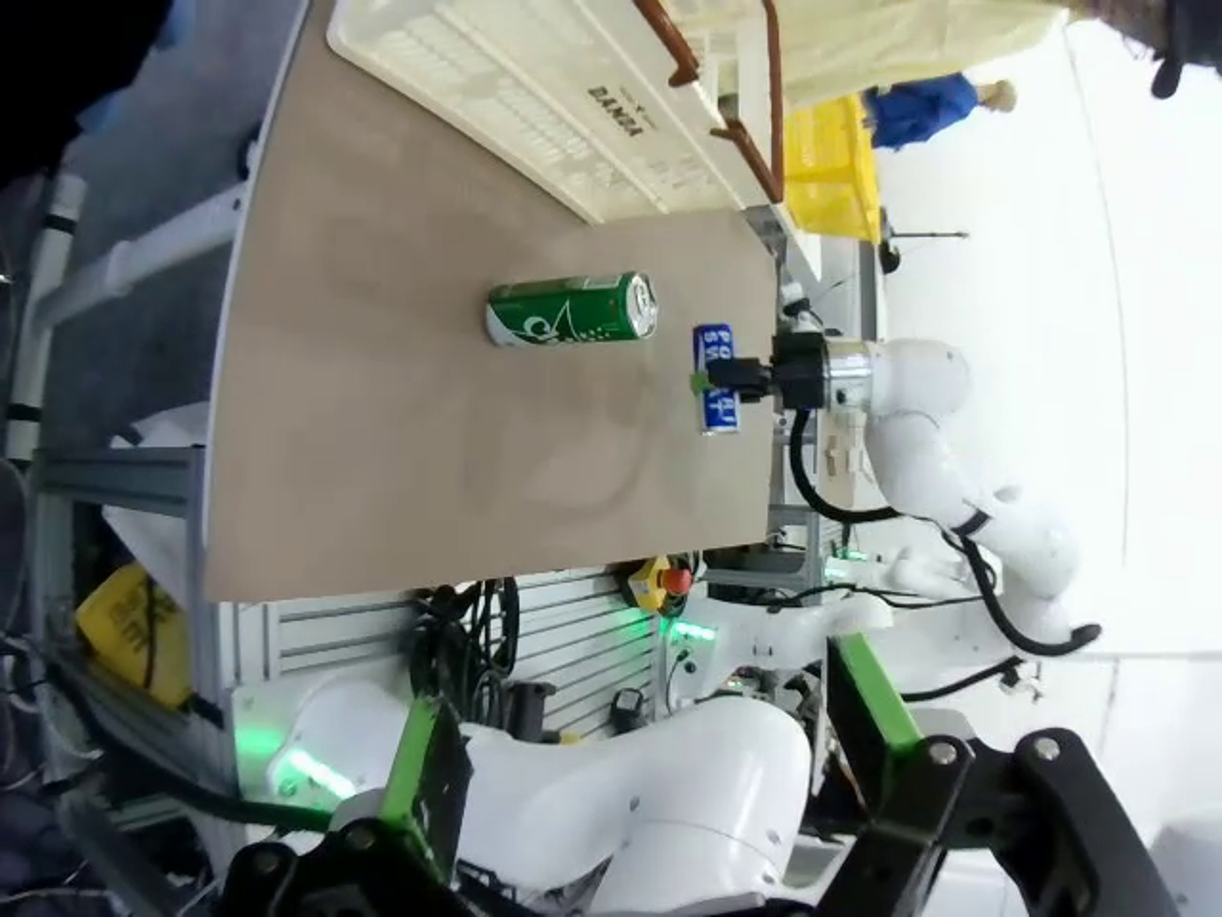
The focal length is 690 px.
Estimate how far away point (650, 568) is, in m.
1.07
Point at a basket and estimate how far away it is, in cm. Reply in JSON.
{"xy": [552, 98], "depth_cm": 45.3}
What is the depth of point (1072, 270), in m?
3.90
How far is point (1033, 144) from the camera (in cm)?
393.9
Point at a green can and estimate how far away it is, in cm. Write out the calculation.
Pixel: (571, 310)
Opposite edges: (485, 318), (658, 304)
Size in pixels = sqrt((658 - 485)^2 + (318 - 304)^2) = 174 px
Real size ≈ 14.1 cm
Distance from the camera = focal length * real size / size in pixels = 690 * 14.1 / 174 = 55.9 cm
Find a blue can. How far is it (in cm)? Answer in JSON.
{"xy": [718, 413], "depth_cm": 83.1}
